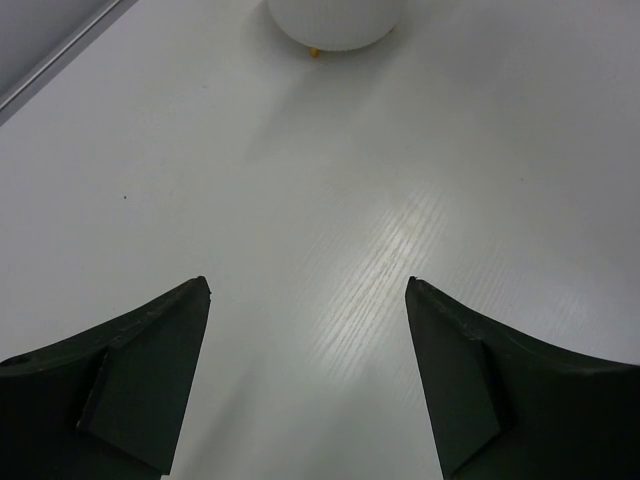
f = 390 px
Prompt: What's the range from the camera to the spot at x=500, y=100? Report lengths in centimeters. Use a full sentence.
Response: In this image, the depth of the spot at x=500, y=100 is roughly 38.6 cm.

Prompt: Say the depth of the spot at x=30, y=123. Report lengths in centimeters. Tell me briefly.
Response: The spot at x=30, y=123 sits 38.9 cm from the camera.

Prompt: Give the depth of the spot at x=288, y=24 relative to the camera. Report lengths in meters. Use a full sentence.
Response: Measured from the camera, the spot at x=288, y=24 is 0.379 m away.

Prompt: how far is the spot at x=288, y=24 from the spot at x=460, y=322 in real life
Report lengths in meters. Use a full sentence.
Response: The actual distance between the spot at x=460, y=322 and the spot at x=288, y=24 is close to 0.370 m.

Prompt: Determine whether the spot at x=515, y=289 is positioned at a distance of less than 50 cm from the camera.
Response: yes

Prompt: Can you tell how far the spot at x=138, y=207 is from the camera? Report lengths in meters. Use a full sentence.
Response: Looking through the camera, the spot at x=138, y=207 is about 0.353 m away.

